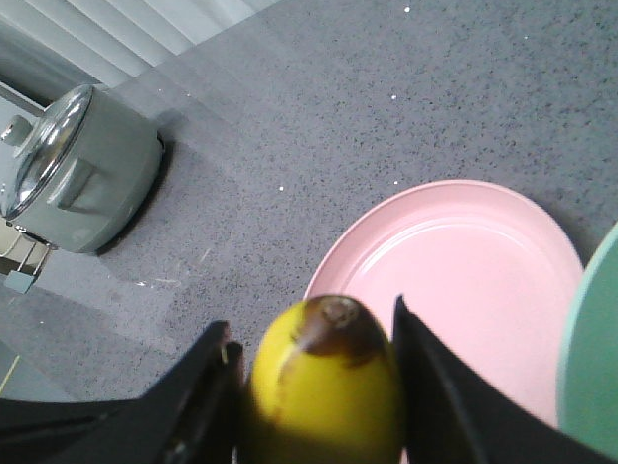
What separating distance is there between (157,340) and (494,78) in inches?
16.66

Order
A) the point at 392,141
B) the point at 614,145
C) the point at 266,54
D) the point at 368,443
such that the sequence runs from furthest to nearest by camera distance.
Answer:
1. the point at 266,54
2. the point at 392,141
3. the point at 614,145
4. the point at 368,443

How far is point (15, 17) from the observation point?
3.583ft

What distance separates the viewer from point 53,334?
0.756 m

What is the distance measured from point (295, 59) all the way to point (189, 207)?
0.239 m

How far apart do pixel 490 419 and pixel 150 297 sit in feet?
1.885

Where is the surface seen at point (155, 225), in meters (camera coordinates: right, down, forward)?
(-0.217, -0.010, 0.690)

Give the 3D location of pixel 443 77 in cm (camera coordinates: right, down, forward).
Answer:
(11.6, -13.4, 42.4)

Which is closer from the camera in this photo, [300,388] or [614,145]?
[300,388]

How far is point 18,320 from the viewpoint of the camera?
2.983 ft

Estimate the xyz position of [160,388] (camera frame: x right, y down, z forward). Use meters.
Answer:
(-0.025, 0.026, 0.084)

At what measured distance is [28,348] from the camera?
2.636 feet

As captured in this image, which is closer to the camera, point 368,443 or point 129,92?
point 368,443

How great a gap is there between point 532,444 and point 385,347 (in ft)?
0.108

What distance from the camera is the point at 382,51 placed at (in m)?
0.506

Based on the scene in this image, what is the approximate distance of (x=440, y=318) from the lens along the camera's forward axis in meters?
0.312

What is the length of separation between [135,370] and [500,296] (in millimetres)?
411

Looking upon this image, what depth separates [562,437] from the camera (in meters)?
0.068

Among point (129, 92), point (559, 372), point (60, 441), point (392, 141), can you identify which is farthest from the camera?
point (129, 92)

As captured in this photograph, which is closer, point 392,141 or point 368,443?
point 368,443

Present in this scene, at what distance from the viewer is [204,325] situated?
0.494 meters

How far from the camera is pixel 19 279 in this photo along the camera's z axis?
1028 mm

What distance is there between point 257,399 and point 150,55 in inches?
43.38
